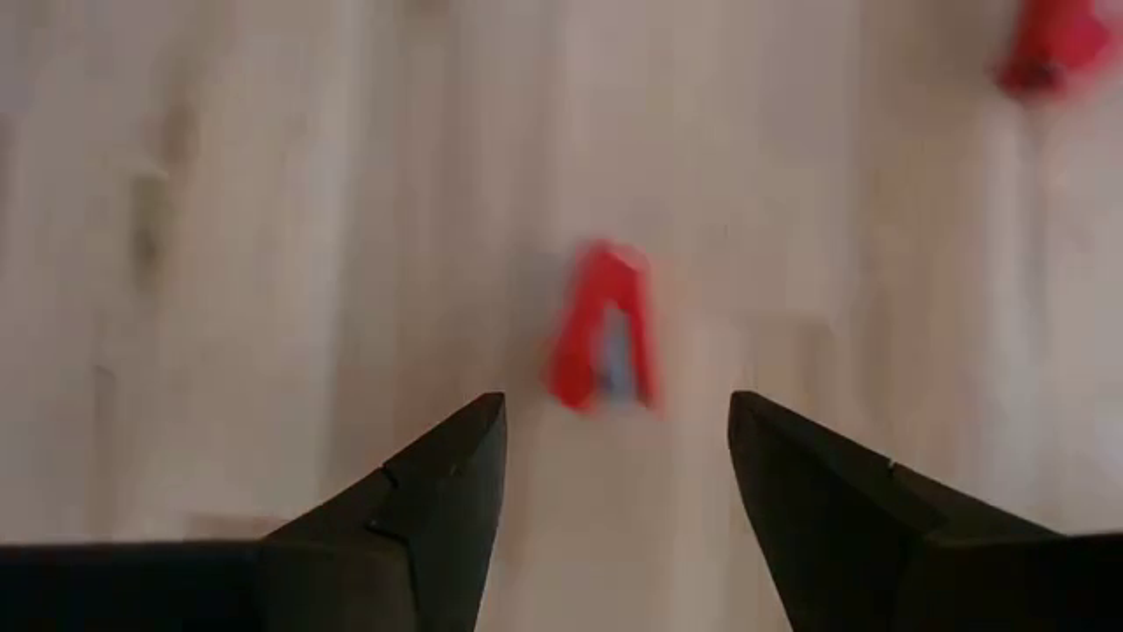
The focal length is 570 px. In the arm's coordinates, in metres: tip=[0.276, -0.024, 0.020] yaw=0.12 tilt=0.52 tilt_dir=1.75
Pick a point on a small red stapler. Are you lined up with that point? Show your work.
Small red stapler: pixel (600, 351)
Where the gripper would land: (619, 410)
Error right in the picture ≈ -0.004 m
Error up in the picture ≈ 0.014 m
Picture right, in the arm's axes = (cos(yaw), sin(yaw)) = (cos(0.12), sin(0.12)) = (0.993, 0.120)
Picture up, in the arm's axes = (-sin(yaw), cos(yaw)) = (-0.120, 0.993)
Move = error right × picture right + error up × picture up = -0.004 × (0.993, 0.120) + 0.014 × (-0.120, 0.993) = (-0.006, 0.013) m
New position = tip + move = (0.276, -0.024) + (-0.006, 0.013) = (0.270, -0.011) m
Distance to move = √((-0.006)² + 0.013²) = 0.014 m
Lined up (within 0.02 m)? 0.014 < 0.02, so yes
